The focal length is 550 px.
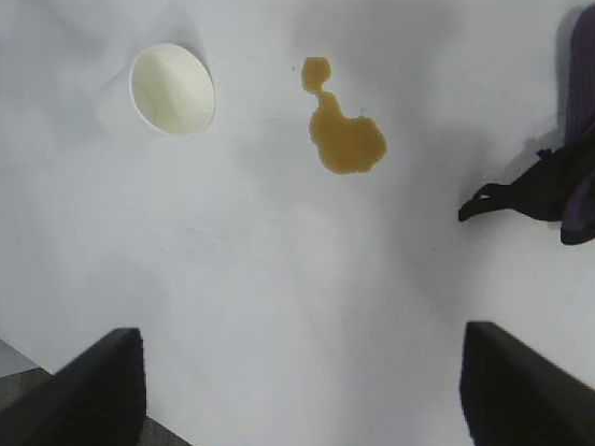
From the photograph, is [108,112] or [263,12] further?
[108,112]

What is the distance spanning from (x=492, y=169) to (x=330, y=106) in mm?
116

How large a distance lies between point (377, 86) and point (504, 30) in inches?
3.12

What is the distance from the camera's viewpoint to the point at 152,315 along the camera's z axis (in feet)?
1.58

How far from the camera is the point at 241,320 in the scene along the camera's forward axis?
1.382 feet

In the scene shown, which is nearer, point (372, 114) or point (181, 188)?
point (372, 114)

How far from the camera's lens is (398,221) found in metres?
0.34

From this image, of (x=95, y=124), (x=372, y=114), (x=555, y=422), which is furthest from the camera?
(x=95, y=124)

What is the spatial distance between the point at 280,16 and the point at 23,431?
1.191ft

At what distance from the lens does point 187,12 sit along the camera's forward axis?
44.8cm

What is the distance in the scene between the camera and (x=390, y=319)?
0.35 metres

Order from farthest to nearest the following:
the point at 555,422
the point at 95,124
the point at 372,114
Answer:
the point at 95,124 → the point at 372,114 → the point at 555,422

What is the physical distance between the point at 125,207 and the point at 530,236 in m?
0.35

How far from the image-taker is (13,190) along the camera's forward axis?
61.2cm

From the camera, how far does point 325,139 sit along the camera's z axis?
1.227ft

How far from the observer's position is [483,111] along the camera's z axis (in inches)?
12.31

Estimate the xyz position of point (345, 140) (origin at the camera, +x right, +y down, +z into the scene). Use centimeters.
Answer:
(3.2, -5.5, 36.4)

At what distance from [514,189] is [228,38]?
9.82 inches

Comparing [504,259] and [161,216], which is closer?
[504,259]

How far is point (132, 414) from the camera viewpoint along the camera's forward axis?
11.3 cm

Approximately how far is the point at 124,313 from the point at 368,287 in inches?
10.03

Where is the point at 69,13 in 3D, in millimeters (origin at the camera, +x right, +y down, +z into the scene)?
(-222, -205, 542)

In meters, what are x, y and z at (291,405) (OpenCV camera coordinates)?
(-0.005, 0.131, 0.396)
